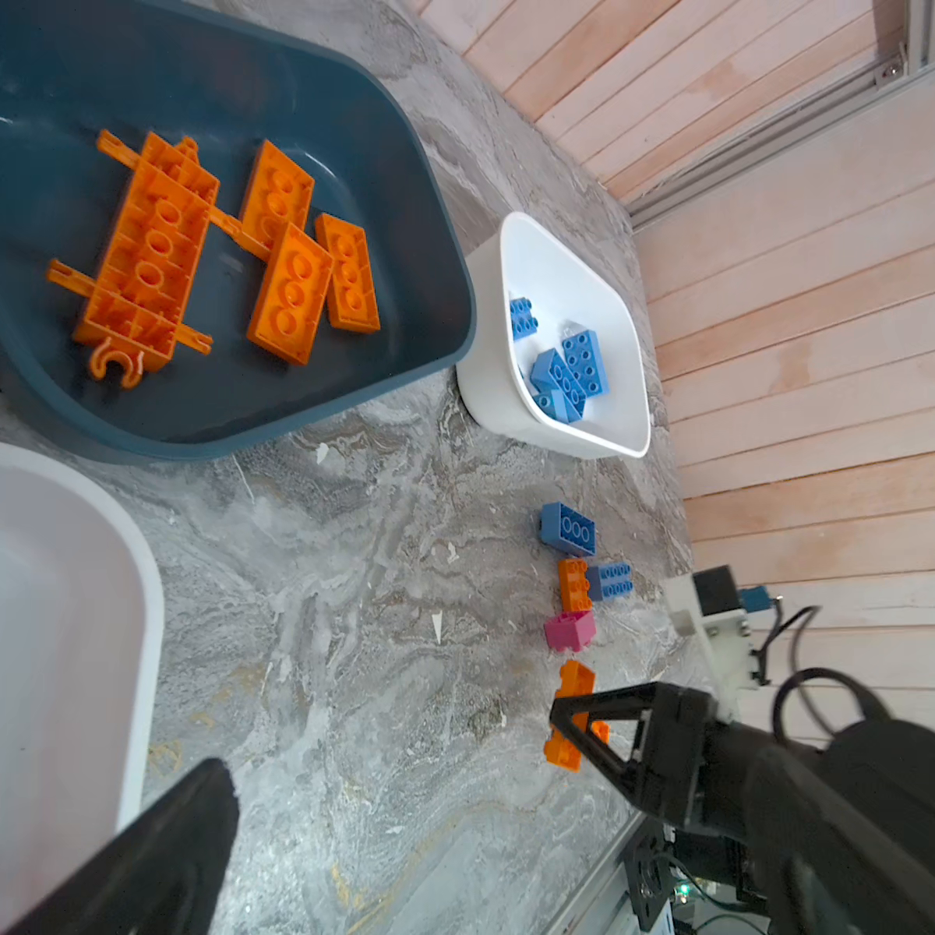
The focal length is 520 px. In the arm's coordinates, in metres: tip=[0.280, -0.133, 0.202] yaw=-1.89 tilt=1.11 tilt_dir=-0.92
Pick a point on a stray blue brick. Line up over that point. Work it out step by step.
Stray blue brick: at (569, 537)
Spot straight below the gripper: (127, 738)
Error right in the image: about 0.318 m
Error up in the image: about 0.139 m
Image right, in the arm's axes = (cos(yaw), sin(yaw)) = (cos(-1.89), sin(-1.89)) = (-0.314, -0.949)
Image up, in the arm's axes = (-sin(yaw), cos(yaw)) = (0.949, -0.314)
Move = error right * image right + error up * image up = 0.318 * (-0.314, -0.949) + 0.139 * (0.949, -0.314) = (0.032, -0.345) m
New position = tip + move = (0.280, -0.133) + (0.032, -0.345) = (0.312, -0.478) m
Distance to move = sqrt(0.032^2 + (-0.345)^2) = 0.346 m
Lined up already (within 0.02 m)? 0.346 >= 0.02, so no
